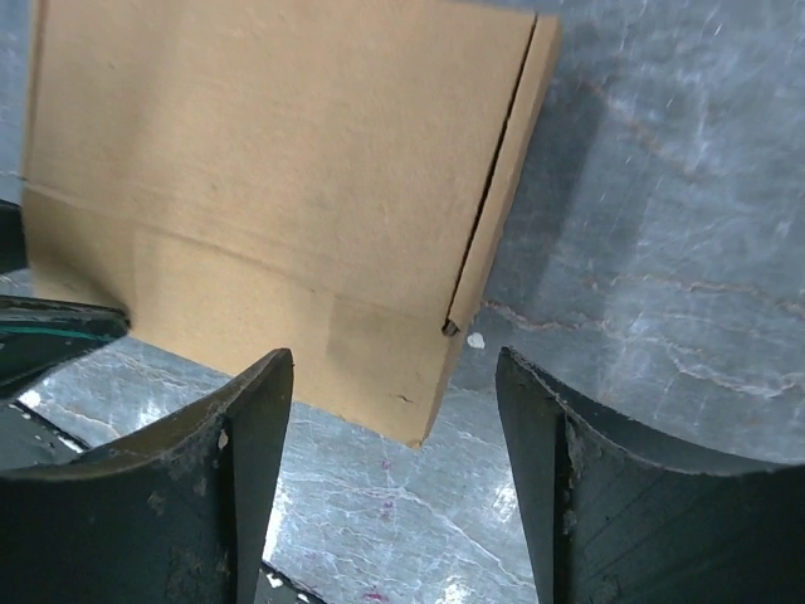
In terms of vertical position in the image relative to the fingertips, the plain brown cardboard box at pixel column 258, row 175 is further up.
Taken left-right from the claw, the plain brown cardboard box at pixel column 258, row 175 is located 4.3 cm left.
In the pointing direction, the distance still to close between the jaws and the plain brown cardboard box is 5.3 cm.
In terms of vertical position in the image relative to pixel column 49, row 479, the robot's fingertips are further up.
